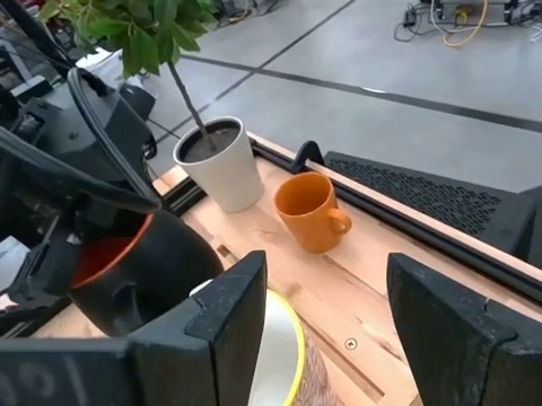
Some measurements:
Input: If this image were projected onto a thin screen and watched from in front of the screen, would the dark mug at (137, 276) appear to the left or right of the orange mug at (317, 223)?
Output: Left.
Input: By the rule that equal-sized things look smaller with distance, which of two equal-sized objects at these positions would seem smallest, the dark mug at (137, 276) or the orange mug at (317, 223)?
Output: The orange mug.
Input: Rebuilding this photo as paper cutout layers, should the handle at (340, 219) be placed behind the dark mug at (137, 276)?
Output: Yes.
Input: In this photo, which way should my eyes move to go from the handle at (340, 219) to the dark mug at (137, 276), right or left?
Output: Left.
